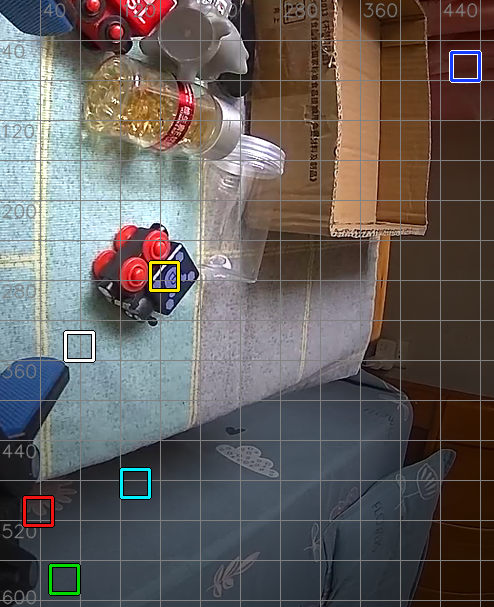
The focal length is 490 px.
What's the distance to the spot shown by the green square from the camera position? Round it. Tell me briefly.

0.53 metres, roughly.

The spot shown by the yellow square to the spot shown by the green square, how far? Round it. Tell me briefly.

They're about 0.47 metres apart.

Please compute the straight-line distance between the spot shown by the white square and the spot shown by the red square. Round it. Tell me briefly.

My estimate is 0.50 metres.

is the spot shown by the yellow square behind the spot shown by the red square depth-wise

No.

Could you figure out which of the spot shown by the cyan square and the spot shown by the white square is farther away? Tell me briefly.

The spot shown by the cyan square, I'd say.

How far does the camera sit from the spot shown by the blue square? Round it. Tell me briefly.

I'd estimate 0.76 metres.

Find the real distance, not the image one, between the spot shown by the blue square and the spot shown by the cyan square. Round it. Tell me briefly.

They're about 0.90 metres apart.

